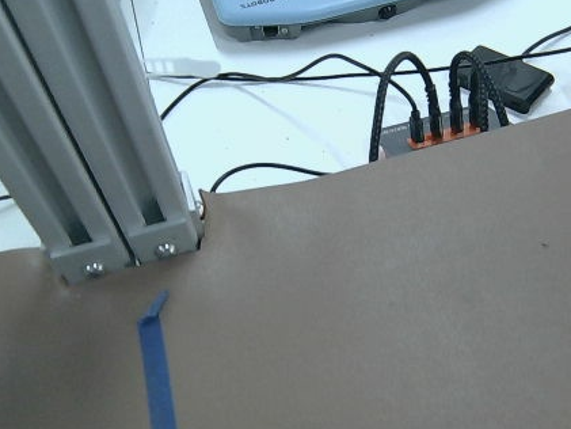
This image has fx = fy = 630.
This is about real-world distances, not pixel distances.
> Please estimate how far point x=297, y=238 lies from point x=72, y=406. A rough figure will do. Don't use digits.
twelve centimetres
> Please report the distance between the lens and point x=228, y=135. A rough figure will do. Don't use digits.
fifty-two centimetres
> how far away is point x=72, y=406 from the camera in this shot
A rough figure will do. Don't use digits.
twenty-six centimetres
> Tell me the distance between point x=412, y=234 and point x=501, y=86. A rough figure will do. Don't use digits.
twenty-five centimetres
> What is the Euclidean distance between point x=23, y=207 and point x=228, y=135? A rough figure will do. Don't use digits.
twenty-seven centimetres
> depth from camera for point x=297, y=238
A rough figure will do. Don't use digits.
thirty-one centimetres
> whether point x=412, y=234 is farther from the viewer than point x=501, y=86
no
